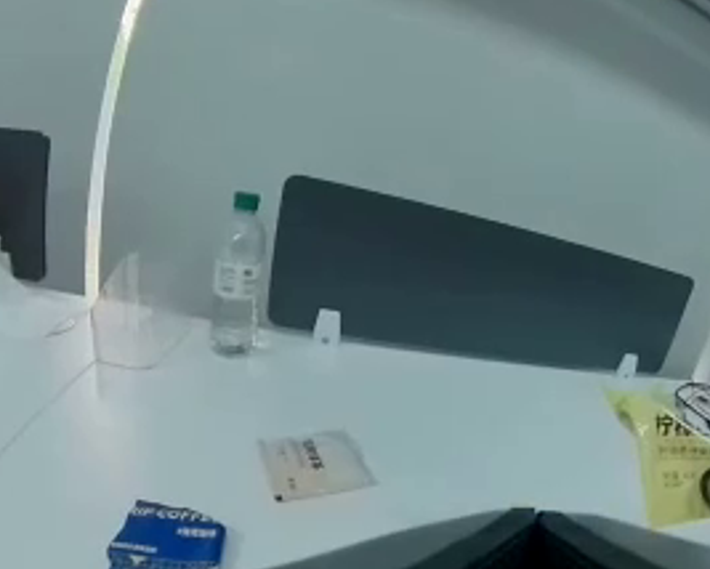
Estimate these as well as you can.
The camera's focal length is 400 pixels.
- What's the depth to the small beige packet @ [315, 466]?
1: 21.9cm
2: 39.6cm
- 2
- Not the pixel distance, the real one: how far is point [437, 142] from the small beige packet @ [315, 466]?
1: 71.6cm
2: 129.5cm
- 1
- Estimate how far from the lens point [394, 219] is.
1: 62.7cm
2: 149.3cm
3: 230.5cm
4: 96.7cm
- 1
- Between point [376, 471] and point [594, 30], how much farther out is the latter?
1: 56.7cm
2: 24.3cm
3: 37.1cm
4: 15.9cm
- 3
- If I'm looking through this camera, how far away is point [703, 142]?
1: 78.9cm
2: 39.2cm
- 1
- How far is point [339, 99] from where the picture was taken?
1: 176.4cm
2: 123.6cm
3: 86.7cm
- 3
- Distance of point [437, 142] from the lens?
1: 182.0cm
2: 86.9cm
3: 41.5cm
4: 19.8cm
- 2
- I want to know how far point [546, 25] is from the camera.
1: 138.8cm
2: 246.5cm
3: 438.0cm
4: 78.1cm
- 4
